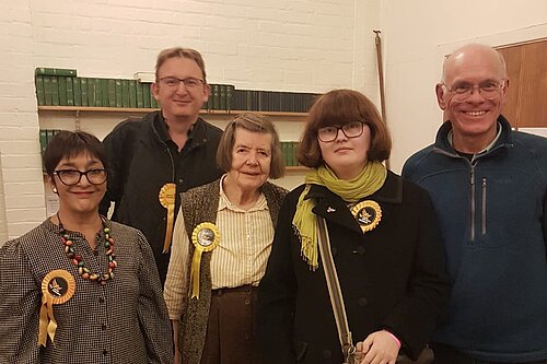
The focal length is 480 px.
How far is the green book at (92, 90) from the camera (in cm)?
409.0
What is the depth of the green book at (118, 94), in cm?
417.6
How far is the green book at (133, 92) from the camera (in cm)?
421.9
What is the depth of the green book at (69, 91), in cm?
402.3
